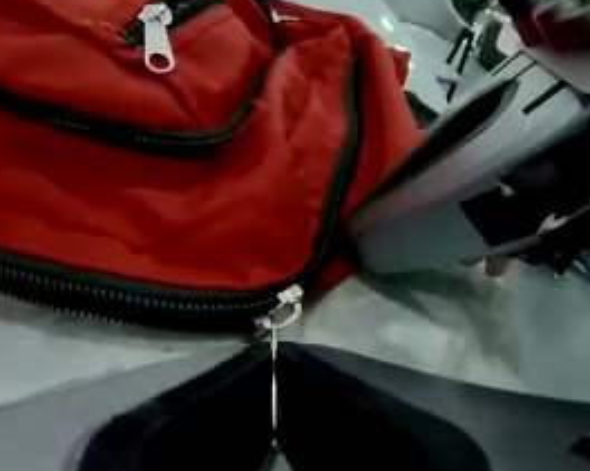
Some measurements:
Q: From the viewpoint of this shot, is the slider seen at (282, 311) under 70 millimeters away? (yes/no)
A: no
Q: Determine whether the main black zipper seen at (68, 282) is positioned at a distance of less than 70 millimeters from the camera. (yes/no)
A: no
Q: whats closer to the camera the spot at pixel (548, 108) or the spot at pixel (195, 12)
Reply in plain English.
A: Closer: the spot at pixel (548, 108)
